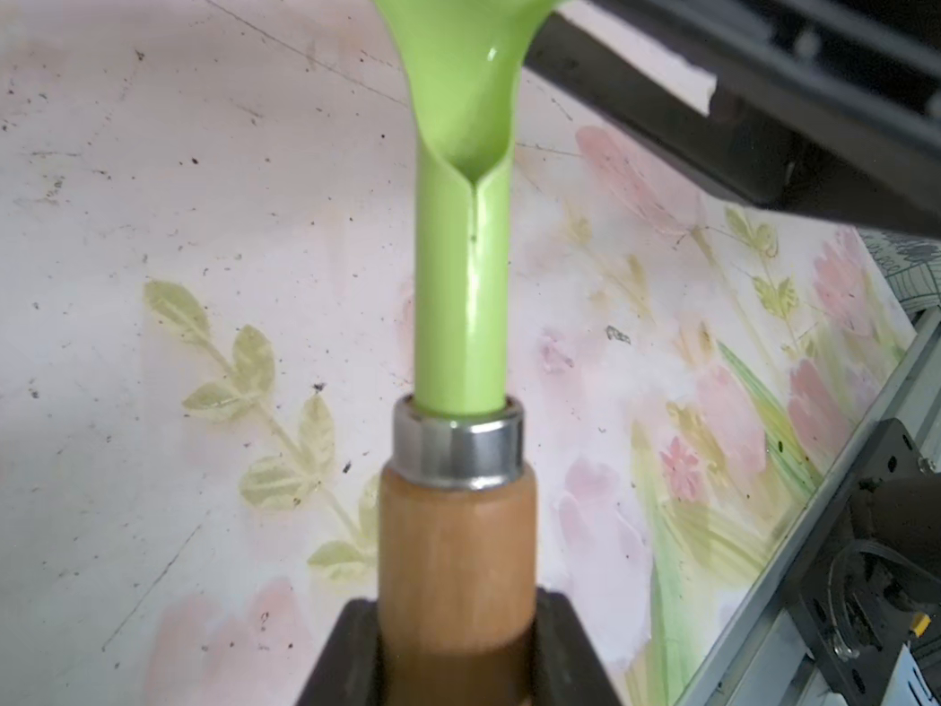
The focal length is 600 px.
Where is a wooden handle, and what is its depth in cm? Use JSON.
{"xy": [456, 604], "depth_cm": 6.7}
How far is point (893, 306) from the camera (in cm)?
51.6
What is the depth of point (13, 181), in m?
0.191
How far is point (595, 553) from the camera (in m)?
0.259
